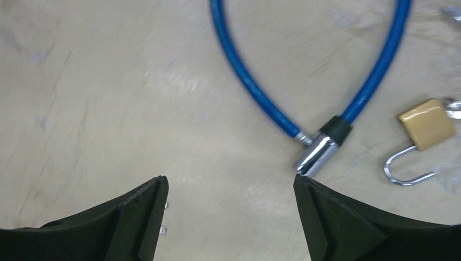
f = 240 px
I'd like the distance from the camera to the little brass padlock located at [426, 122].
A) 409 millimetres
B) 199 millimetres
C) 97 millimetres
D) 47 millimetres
B) 199 millimetres

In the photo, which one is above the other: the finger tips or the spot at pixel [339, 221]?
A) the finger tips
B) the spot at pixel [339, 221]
A) the finger tips

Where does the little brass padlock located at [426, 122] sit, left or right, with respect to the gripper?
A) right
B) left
A) right

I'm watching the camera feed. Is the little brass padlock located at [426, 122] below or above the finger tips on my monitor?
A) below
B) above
B) above

